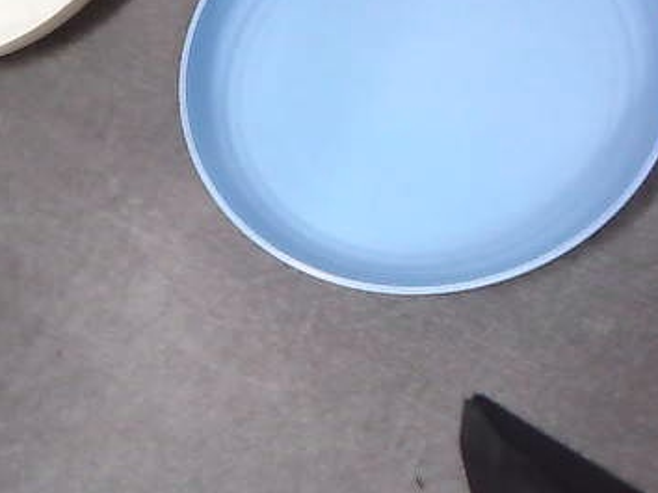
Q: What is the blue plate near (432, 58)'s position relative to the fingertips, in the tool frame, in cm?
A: right: 9.3 centimetres / up: 0.7 centimetres / forward: 26.4 centimetres
